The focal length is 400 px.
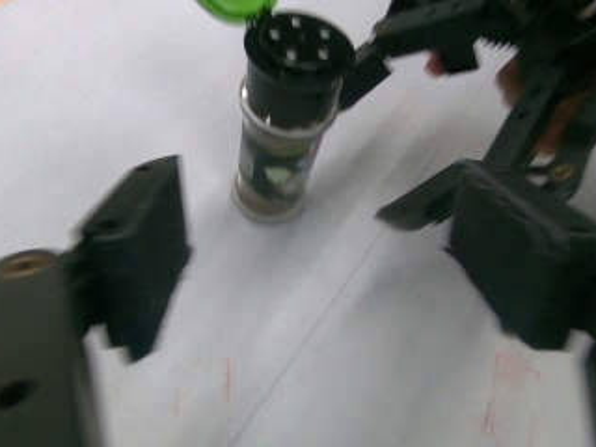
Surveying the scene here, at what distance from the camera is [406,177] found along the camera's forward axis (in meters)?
0.26

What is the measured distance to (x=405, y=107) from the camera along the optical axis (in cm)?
29.2

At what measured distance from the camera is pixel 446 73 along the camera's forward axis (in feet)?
0.66

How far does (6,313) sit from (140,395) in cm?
12.6

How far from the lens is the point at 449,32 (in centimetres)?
18.1

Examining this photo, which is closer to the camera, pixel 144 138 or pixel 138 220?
pixel 138 220

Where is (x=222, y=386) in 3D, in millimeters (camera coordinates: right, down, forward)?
(-34, 73, 180)

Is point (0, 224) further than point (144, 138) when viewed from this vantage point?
No

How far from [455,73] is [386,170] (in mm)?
74

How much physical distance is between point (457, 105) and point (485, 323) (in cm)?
16.6

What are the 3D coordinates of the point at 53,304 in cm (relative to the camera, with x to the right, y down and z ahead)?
(-4.0, 1.3, 6.5)

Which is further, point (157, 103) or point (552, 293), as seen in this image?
point (157, 103)

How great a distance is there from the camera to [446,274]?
23.0 cm

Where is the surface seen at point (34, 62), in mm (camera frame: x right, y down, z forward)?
(-165, -101, 248)

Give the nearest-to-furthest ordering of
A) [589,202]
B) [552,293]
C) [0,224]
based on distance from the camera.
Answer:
1. [552,293]
2. [0,224]
3. [589,202]

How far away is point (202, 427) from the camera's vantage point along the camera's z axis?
17.1 cm

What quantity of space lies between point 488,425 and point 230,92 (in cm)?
24.1

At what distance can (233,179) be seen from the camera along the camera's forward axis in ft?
0.77

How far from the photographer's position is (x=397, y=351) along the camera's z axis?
7.99 inches

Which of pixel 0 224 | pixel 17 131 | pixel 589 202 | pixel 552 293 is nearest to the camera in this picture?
pixel 552 293

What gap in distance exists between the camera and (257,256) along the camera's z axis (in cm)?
21.4

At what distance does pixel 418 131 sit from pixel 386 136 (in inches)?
1.02

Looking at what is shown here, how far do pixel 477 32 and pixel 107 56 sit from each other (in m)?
0.22
